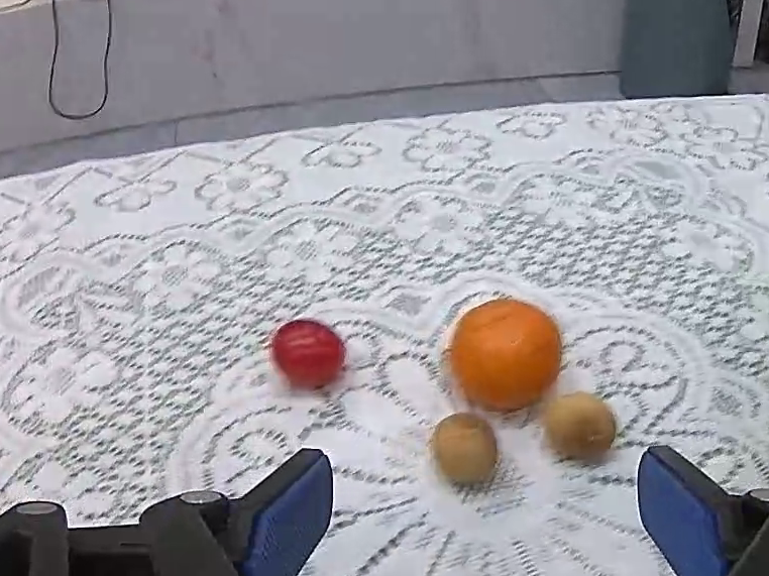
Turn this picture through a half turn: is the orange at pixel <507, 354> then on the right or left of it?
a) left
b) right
a
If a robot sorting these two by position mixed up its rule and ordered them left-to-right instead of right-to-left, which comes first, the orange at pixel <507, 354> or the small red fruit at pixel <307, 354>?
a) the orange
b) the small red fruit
b
